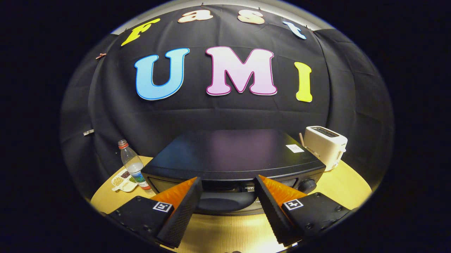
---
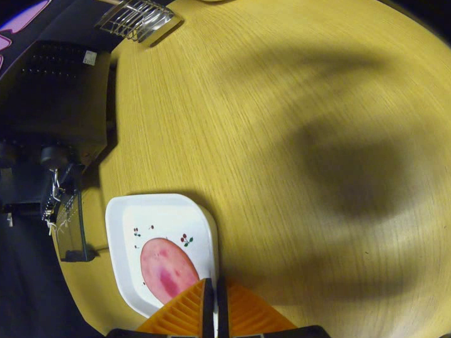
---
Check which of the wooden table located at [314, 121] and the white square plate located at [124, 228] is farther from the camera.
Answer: The white square plate
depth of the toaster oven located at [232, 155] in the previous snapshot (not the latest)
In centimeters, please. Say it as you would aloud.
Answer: Nineteen centimetres
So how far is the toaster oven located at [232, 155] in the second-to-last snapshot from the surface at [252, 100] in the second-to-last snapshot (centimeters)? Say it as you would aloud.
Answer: Forty-two centimetres
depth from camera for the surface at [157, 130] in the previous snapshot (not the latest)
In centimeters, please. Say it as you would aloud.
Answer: Fifty-one centimetres
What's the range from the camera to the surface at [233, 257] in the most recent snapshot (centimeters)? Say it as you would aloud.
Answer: Fourteen centimetres
